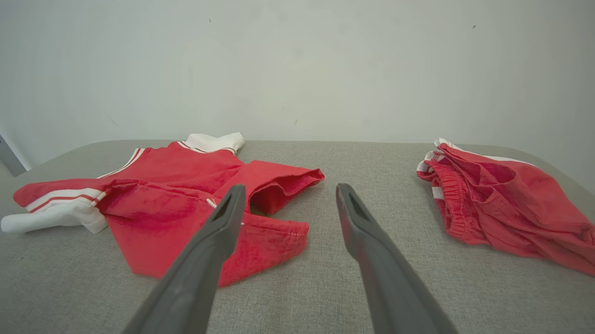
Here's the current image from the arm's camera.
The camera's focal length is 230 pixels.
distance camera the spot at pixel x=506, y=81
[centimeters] 47.7
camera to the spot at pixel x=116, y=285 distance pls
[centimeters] 20.7
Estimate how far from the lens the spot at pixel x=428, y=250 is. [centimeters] 21.5
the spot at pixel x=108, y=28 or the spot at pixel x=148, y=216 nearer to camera spot at pixel x=148, y=216
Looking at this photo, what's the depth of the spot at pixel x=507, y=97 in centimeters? 49.2
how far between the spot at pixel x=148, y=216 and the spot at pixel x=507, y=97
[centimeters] 70.6
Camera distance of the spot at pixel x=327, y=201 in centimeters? 27.9
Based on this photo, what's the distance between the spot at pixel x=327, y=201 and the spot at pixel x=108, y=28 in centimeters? 68.7
